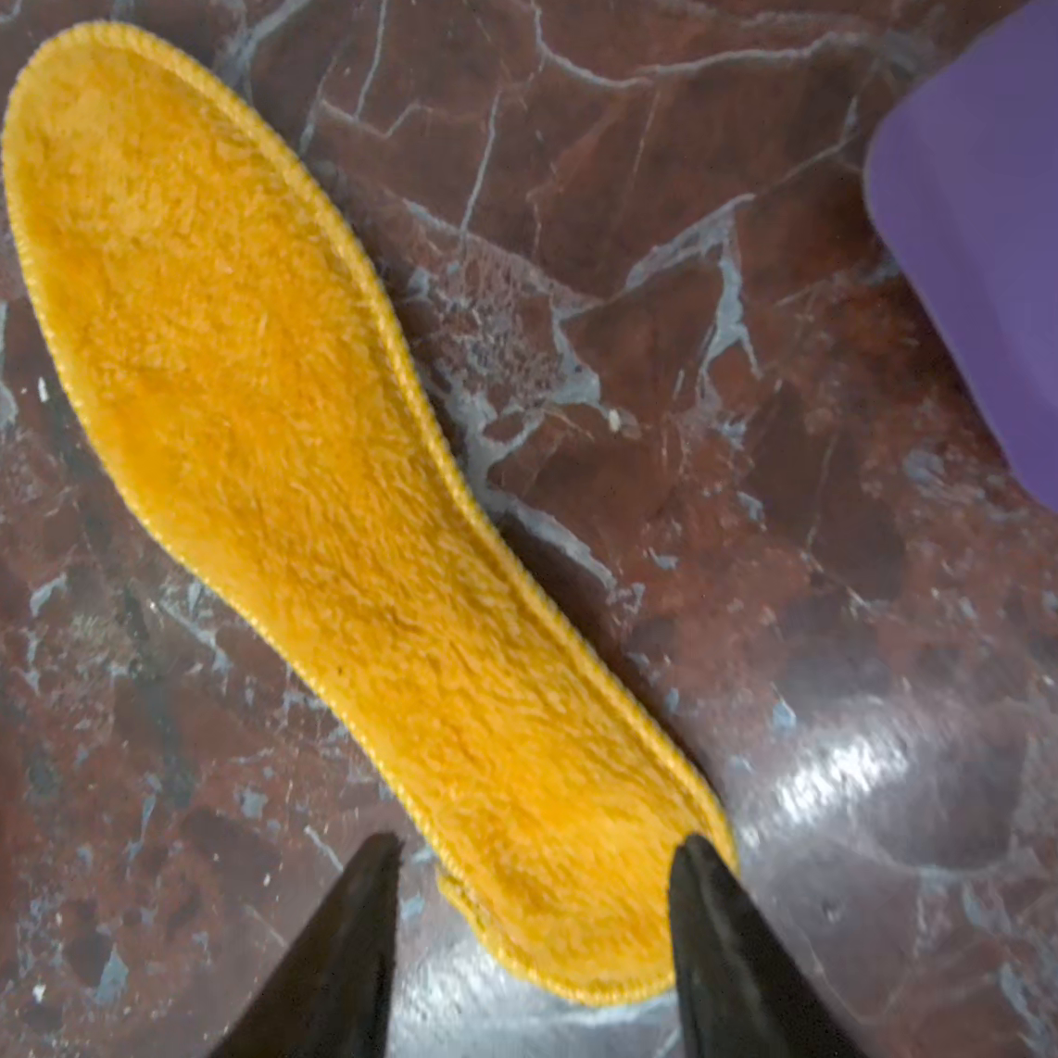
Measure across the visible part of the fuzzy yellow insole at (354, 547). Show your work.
Real size ≈ 24.4 cm
Edge pixels: (37, 53), (643, 996)
Size in the image = sqrt((643 - 37)^2 + (996 - 53)^2) = 1121 px
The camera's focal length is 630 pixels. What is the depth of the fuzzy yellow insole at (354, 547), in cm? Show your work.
Distance = focal length * real size / size in the image = 630 * 24.4 / 1121 = 13.7 cm
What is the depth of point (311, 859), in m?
0.161
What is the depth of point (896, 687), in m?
0.134
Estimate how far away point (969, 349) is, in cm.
10.9
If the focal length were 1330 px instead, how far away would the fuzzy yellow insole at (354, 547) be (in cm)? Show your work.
Distance = focal length * real size / size in the image = 1330 * 24.4 / 1121 = 28.9 cm
